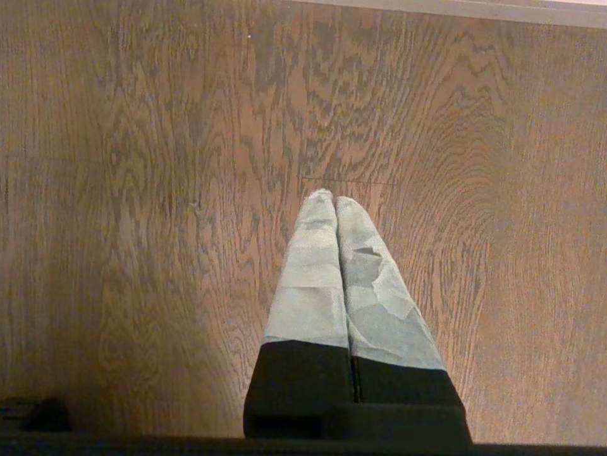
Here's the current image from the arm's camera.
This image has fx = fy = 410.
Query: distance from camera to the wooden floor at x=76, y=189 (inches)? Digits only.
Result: 20.4
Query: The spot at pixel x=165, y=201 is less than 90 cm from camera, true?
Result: Yes
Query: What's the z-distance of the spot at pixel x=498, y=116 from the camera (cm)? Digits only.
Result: 53.5
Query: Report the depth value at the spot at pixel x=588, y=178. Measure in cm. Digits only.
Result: 55.2
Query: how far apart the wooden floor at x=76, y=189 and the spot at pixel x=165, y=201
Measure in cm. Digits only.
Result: 11.6
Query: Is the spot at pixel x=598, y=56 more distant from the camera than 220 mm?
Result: Yes
